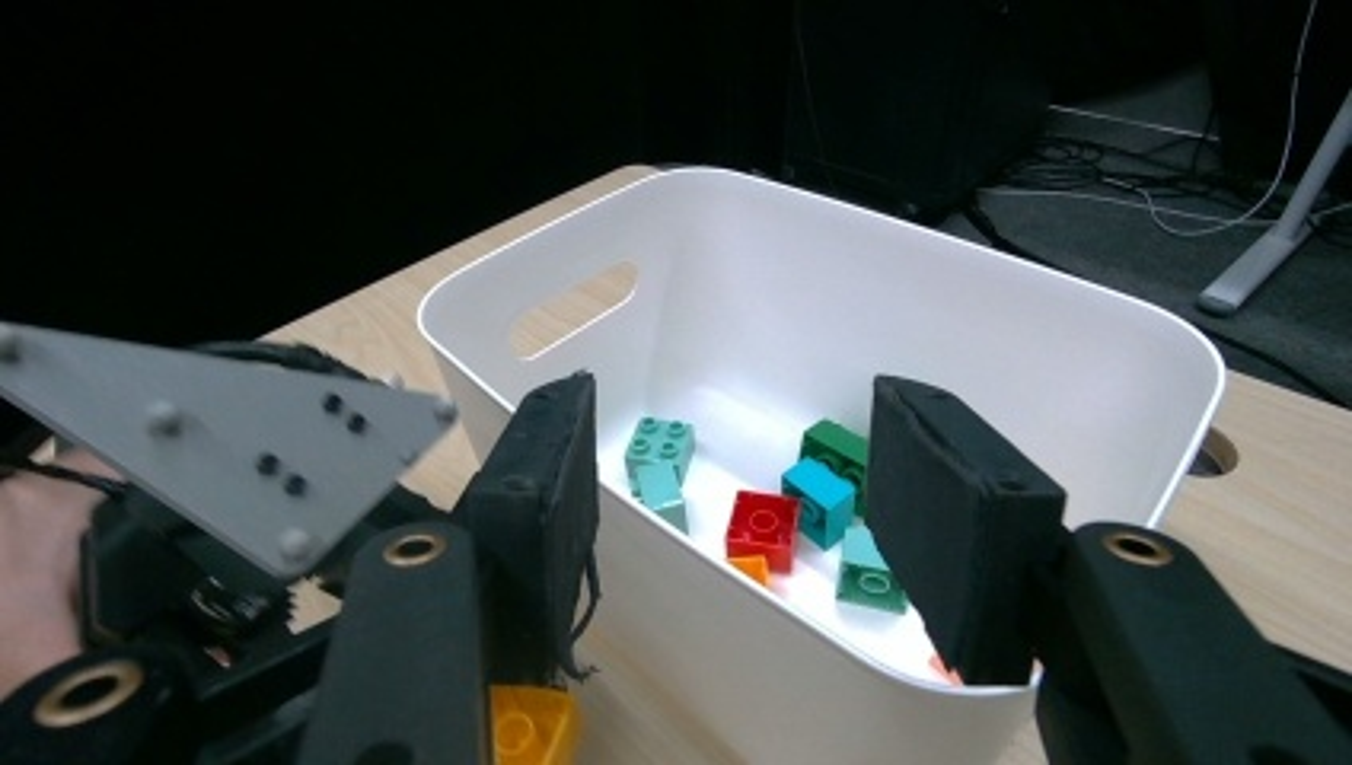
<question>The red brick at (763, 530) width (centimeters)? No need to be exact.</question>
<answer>Looks like 3 centimeters.</answer>
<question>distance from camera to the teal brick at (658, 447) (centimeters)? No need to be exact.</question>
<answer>About 38 centimeters from the camera.</answer>
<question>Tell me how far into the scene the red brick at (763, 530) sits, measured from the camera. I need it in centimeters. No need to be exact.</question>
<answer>Close to 33 centimeters.</answer>
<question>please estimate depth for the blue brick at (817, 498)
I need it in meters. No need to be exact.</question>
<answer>It's 0.33 meters away.</answer>
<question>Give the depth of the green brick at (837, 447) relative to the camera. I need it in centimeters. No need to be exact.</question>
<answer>35 centimeters or so.</answer>
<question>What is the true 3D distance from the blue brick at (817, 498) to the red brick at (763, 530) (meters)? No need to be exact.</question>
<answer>The distance is about 0.03 meters.</answer>
